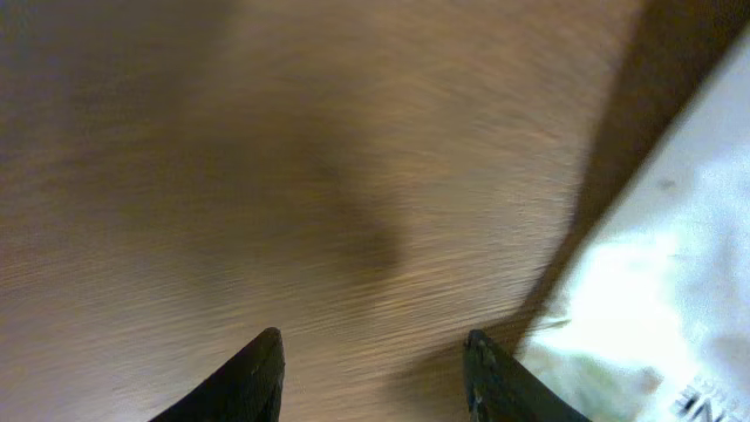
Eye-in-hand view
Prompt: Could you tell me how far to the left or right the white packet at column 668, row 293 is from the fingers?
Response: right: 9.6 cm

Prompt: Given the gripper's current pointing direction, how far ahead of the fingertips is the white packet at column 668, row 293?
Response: 2.9 cm

